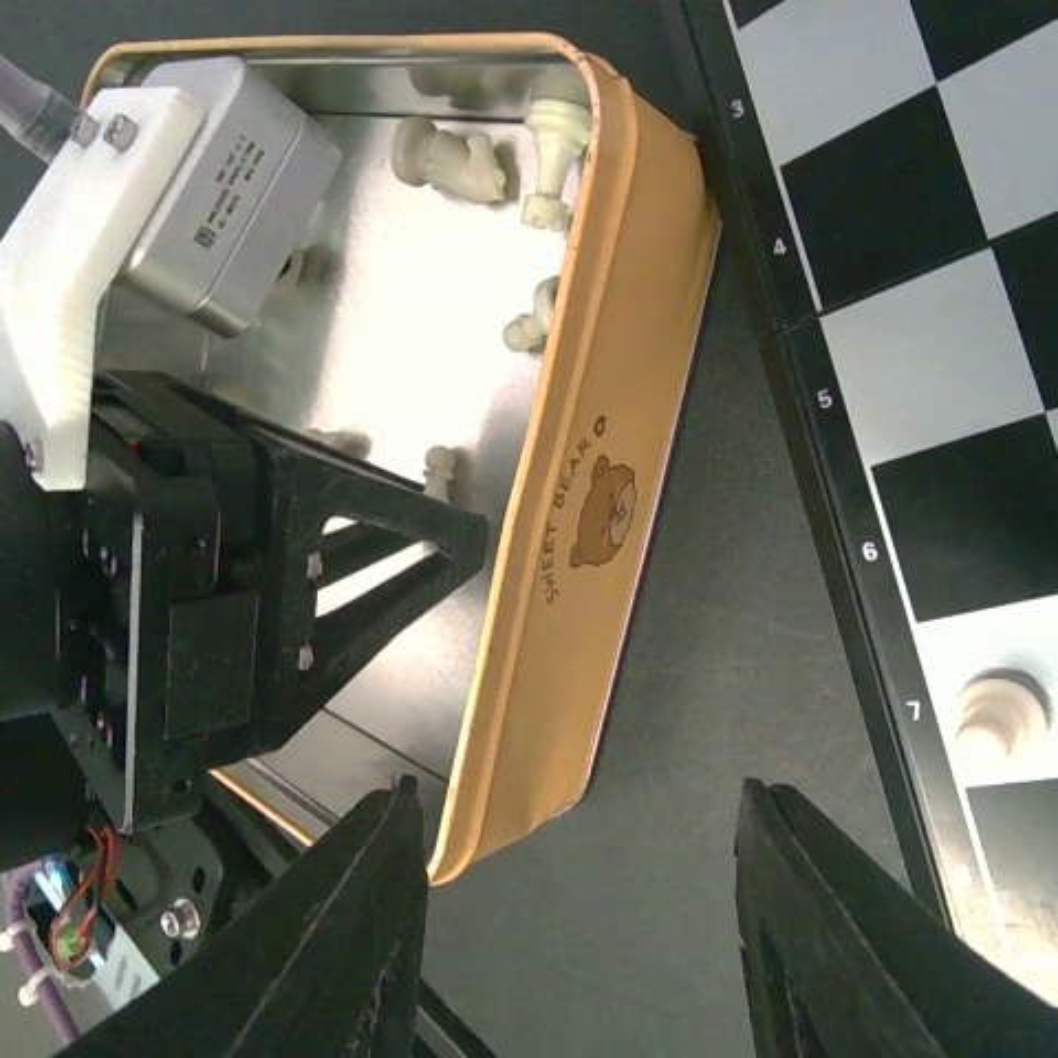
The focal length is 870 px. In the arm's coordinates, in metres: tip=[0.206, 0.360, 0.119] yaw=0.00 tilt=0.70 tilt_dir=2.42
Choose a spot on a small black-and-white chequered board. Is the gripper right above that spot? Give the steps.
Small black-and-white chequered board: pixel (1008, 197)
Going straight down, the gripper lands at: (848, 677)
Error right in the image ≈ 0.033 m
Error up in the image ≈ 0.092 m
Image right, in the arm's axes = (cos(yaw), sin(yaw)) = (cos(0.00), sin(0.00)) = (1.000, 0.000)
Image up, in the arm's axes = (-sin(yaw), cos(yaw)) = (0.000, 1.000)
Move = error right · image right + error up · image up = 0.033 · (1.000, 0.000) + 0.092 · (0.000, 1.000) = (0.033, 0.092) m
Goal = tip + move = (0.206, 0.360) + (0.033, 0.092) = (0.239, 0.452) m
Distance to move = √(0.033² + 0.092²) = 0.098 m
Lined up (within 0.02 m)? 0.098 ≥ 0.02, so no
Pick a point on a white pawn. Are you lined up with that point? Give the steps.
White pawn: pixel (444, 159)
Going straight down, the gripper lands at: (848, 677)
Error right in the image ≈ -0.100 m
Error up in the image ≈ 0.129 m
Image right, in the arm's axes = (cos(yaw), sin(yaw)) = (cos(0.00), sin(0.00)) = (1.000, 0.000)
Image up, in the arm's axes = (-sin(yaw), cos(yaw)) = (0.000, 1.000)
Move = error right · image right + error up · image up = -0.100 · (1.000, 0.000) + 0.129 · (0.000, 1.000) = (-0.100, 0.129) m
Goal = tip + move = (0.206, 0.360) + (-0.100, 0.129) = (0.106, 0.489) m
Distance to move = √((-0.100)² + 0.129²) = 0.163 m
Lined up (within 0.02 m)? 0.163 ≥ 0.02, so no
